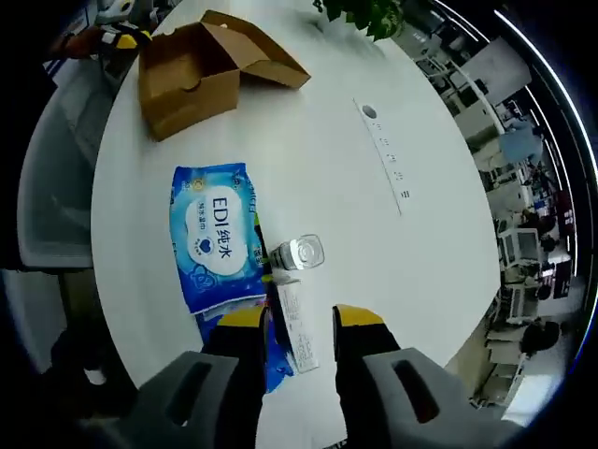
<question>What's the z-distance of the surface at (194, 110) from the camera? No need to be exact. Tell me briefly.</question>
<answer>I'd estimate 247 mm.</answer>
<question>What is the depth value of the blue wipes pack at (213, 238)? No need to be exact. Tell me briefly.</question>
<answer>Around 221 mm.</answer>
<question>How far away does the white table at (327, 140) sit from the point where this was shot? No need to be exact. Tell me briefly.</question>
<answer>345 mm or so.</answer>
